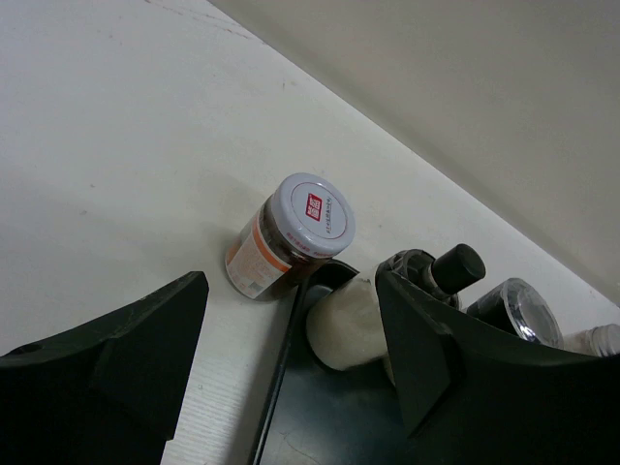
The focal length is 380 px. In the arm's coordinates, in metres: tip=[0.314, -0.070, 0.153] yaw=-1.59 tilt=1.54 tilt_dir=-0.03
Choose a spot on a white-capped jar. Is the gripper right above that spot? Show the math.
White-capped jar: pixel (304, 225)
Where the gripper would land: (175, 374)
Offset right in the image: about 0.035 m
Offset up in the image: about 0.074 m
Image right, in the arm's axes = (cos(yaw), sin(yaw)) = (cos(-1.59), sin(-1.59)) = (-0.019, -1.000)
Image up, in the arm's axes = (-sin(yaw), cos(yaw)) = (1.000, -0.019)
Move = offset right * image right + offset up * image up = 0.035 * (-0.019, -1.000) + 0.074 * (1.000, -0.019) = (0.073, -0.036) m
Goal = tip + move = (0.314, -0.070) + (0.073, -0.036) = (0.387, -0.106) m
Length of the move = sqrt(0.073^2 + (-0.036)^2) = 0.081 m
Lined up (within 0.02 m)? 0.081 >= 0.02, so no
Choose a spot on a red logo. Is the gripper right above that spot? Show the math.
Red logo: pixel (313, 207)
Where the gripper would land: (175, 374)
Offset right in the image: about 0.040 m
Offset up in the image: about 0.090 m
Image right, in the arm's axes = (cos(yaw), sin(yaw)) = (cos(-1.59), sin(-1.59)) = (-0.019, -1.000)
Image up, in the arm's axes = (-sin(yaw), cos(yaw)) = (1.000, -0.019)
Move = offset right * image right + offset up * image up = 0.040 * (-0.019, -1.000) + 0.090 * (1.000, -0.019) = (0.089, -0.042) m
Goal = tip + move = (0.314, -0.070) + (0.089, -0.042) = (0.403, -0.112) m
Length of the move = sqrt(0.089^2 + (-0.042)^2) = 0.098 m
Lined up (within 0.02 m)? 0.098 >= 0.02, so no
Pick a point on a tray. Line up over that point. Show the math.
Tray: pixel (325, 417)
Where the gripper would land: (175, 374)
Offset right in the image: about 0.118 m
Offset up in the image: about -0.011 m
Image right, in the arm's axes = (cos(yaw), sin(yaw)) = (cos(-1.59), sin(-1.59)) = (-0.019, -1.000)
Image up, in the arm's axes = (-sin(yaw), cos(yaw)) = (1.000, -0.019)
Move = offset right * image right + offset up * image up = 0.118 * (-0.019, -1.000) + (-0.011) * (1.000, -0.019) = (-0.013, -0.118) m
Goal = tip + move = (0.314, -0.070) + (-0.013, -0.118) = (0.301, -0.188) m
Length of the move = sqrt((-0.013)^2 + (-0.118)^2) = 0.119 m
Lined up to begin with (within 0.02 m)? 0.119 >= 0.02, so no
